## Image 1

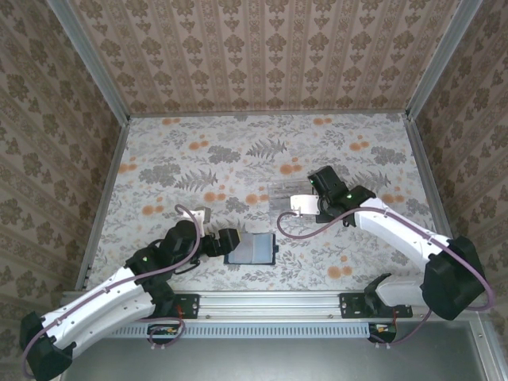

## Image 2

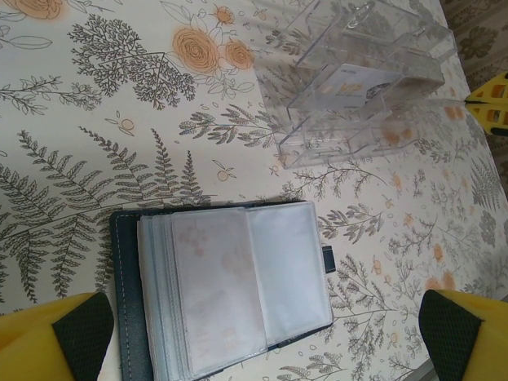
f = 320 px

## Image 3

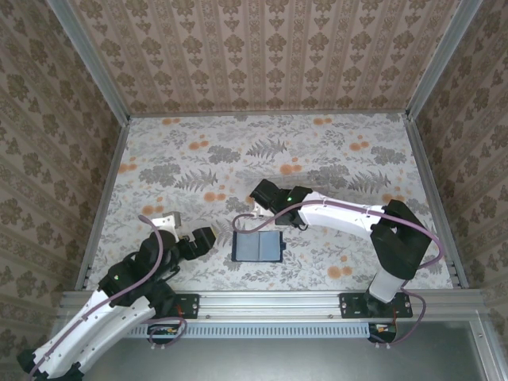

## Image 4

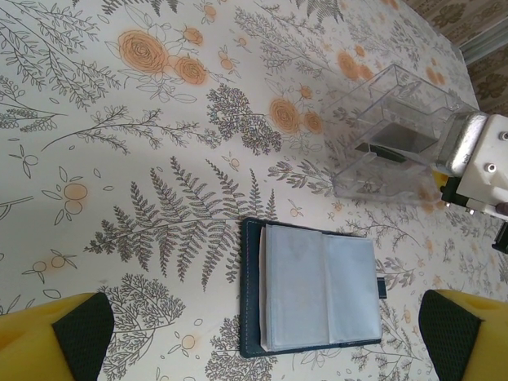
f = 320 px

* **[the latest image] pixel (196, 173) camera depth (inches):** 10.0
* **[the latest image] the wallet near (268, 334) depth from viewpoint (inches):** 9.1
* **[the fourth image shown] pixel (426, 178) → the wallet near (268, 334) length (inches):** 14.5
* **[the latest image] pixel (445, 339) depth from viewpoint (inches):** 3.2
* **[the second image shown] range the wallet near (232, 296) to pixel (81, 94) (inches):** 6.1
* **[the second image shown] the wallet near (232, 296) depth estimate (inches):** 8.0
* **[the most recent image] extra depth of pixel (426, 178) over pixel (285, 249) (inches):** 8.2
